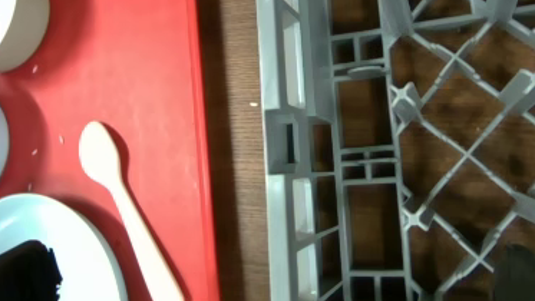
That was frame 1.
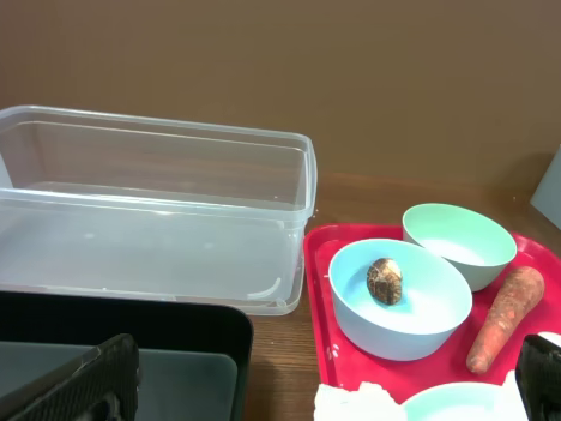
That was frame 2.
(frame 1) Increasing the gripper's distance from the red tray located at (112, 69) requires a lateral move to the right.
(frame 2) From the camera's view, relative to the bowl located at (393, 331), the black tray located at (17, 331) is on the left.
